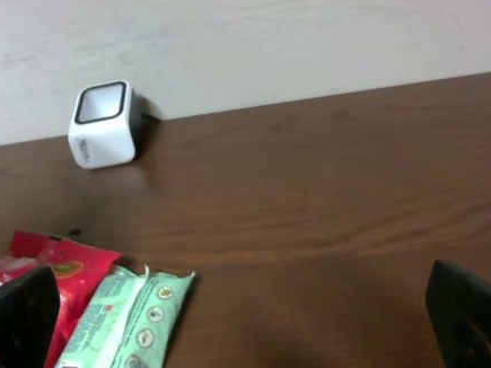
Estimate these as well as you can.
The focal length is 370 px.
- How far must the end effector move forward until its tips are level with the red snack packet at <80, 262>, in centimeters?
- ~18 cm
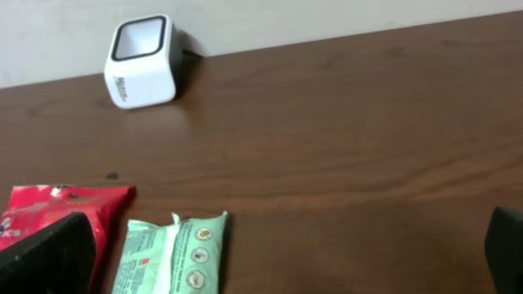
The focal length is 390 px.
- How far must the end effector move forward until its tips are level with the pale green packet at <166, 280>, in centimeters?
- ~11 cm
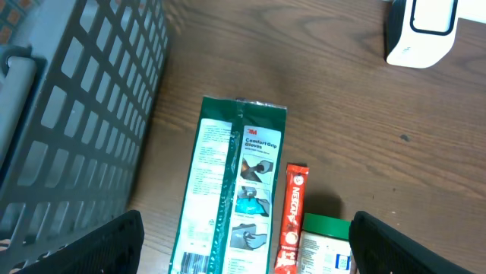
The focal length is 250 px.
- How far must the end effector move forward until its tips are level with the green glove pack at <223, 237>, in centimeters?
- ~18 cm
